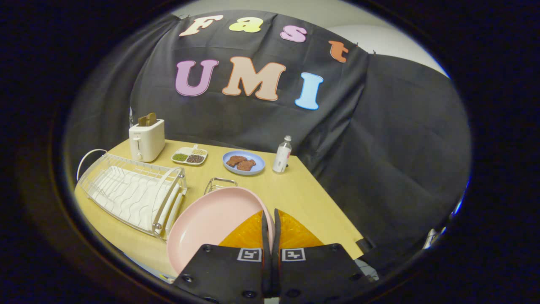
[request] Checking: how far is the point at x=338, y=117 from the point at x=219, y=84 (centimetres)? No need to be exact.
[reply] 86cm
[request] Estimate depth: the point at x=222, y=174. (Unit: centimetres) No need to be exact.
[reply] 56cm
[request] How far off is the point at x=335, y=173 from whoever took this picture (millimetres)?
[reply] 1014mm
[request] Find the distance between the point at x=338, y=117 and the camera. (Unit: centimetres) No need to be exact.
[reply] 91cm
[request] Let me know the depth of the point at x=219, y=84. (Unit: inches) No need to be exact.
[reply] 27in
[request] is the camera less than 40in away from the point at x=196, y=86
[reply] yes
